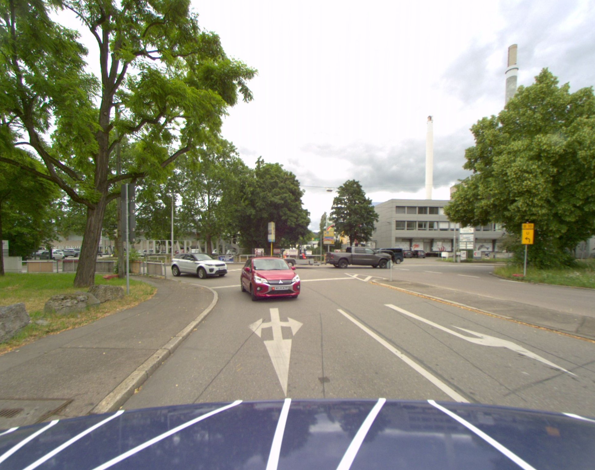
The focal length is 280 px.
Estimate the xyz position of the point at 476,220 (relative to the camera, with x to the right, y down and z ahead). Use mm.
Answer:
(15444, -1118, 24819)

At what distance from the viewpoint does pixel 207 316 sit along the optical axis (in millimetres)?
7389

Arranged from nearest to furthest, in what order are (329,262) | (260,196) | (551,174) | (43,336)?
(43,336), (551,174), (329,262), (260,196)

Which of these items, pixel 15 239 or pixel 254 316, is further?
pixel 15 239

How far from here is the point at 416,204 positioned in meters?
61.4

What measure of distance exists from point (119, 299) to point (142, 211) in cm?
3237

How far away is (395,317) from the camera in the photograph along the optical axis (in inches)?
289

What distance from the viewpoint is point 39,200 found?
16.0 m

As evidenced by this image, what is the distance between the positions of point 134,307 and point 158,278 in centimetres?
990

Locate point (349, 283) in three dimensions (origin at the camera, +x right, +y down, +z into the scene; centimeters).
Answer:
(282, 269, 1535)

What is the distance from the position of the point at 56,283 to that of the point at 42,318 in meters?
9.46

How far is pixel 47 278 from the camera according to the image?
14.4m

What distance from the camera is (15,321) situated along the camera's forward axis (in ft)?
14.3

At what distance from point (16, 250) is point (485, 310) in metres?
54.7

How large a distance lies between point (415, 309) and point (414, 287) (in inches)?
180

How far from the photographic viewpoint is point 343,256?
24.3 m

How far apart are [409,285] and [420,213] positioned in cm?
5321

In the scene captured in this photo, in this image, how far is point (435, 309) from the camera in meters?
8.43

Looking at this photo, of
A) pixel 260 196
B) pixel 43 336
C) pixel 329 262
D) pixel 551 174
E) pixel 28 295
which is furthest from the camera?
pixel 260 196

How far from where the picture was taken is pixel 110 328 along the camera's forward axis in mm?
5884

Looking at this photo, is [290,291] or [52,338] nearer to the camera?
[52,338]

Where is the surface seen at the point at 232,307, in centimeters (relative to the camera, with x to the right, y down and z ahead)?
(-211, 234, 875)

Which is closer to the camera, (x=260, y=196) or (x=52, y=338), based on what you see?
(x=52, y=338)
